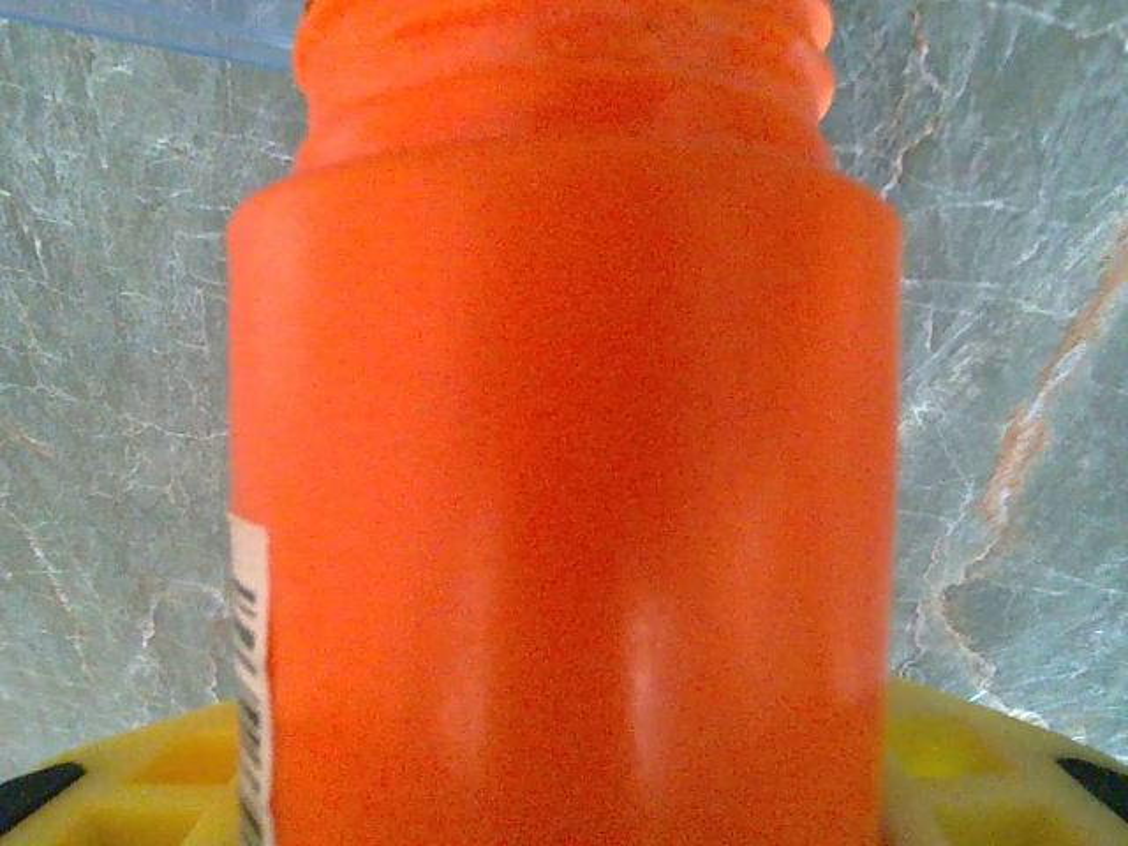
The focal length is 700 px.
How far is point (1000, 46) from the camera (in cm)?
8.3
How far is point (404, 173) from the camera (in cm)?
4.7
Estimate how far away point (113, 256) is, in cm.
12.8
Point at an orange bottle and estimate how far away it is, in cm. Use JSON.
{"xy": [564, 441], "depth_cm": 4.6}
